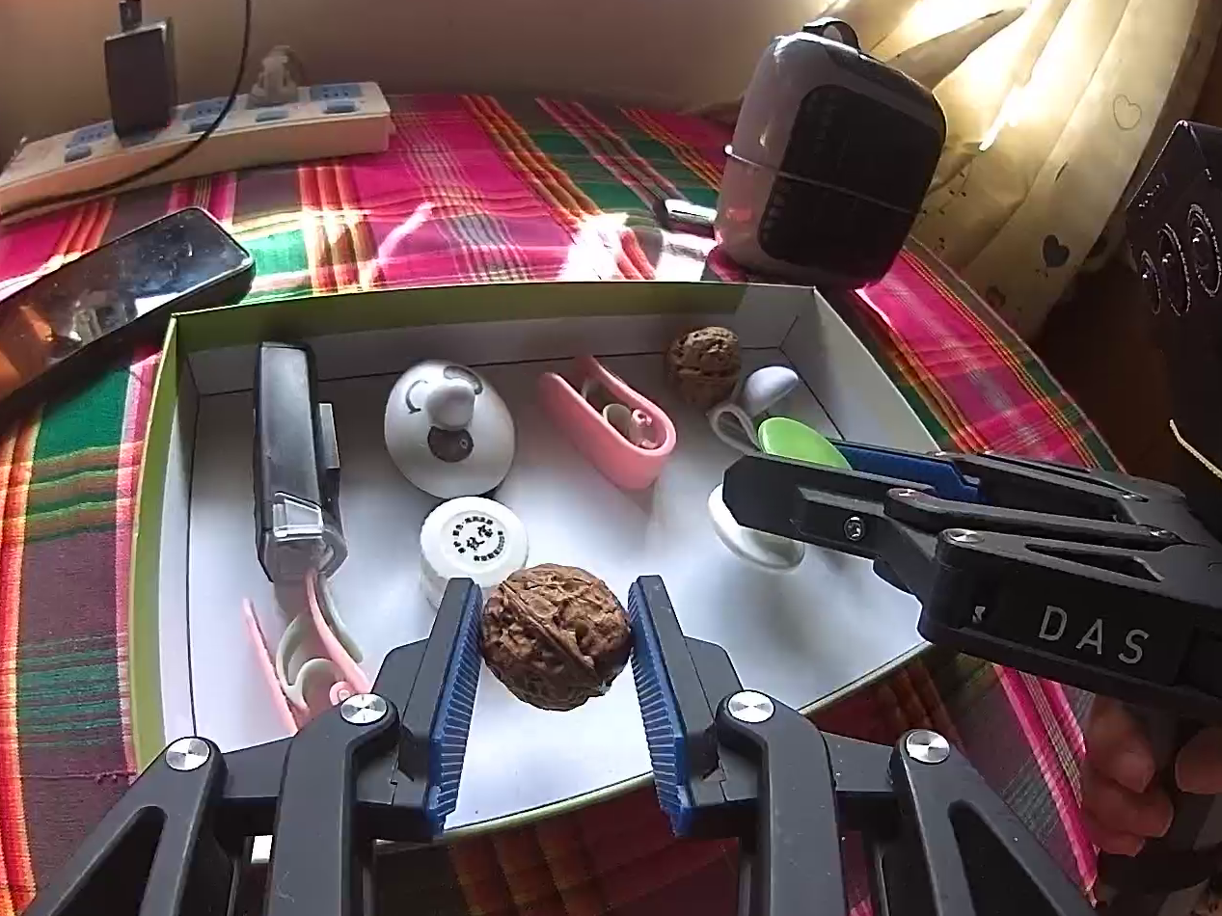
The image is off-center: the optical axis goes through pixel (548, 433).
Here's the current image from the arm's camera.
Prompt: What is the camera-relative position of the walnut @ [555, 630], in millimeters, with the axes x right, y down, z forward?
Response: [0, 33, 102]

